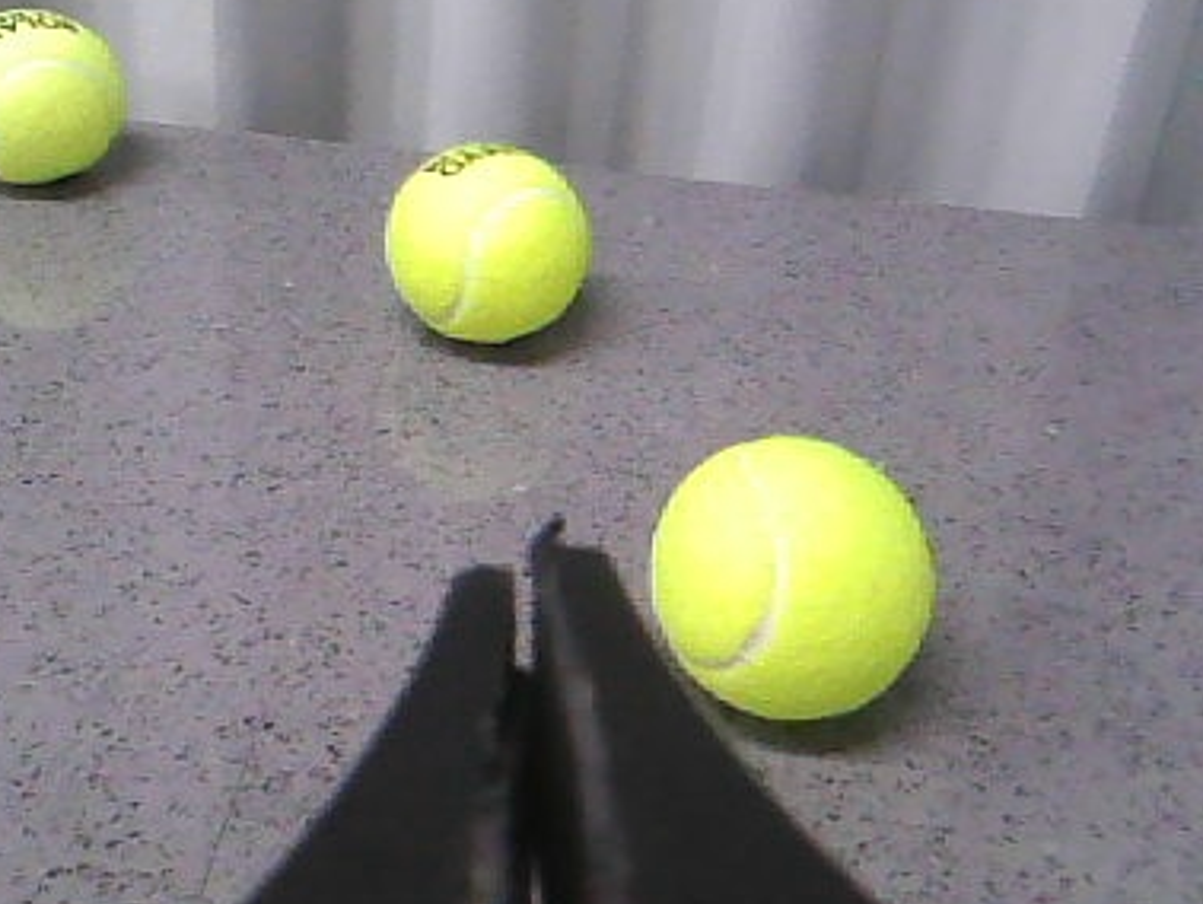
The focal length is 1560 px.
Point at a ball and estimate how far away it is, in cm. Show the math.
Location: (794, 577)
Opposite edges: (654, 577), (937, 577)
Apparent size = 937 - 654 = 283 px
Physical size ≈ 6.6 cm
Distance from the camera = focal length · physical size / apparent size = 1560 · 6.6 / 283 = 36.4 cm
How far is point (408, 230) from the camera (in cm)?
50.7
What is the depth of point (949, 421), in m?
0.51
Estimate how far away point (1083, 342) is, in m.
0.56
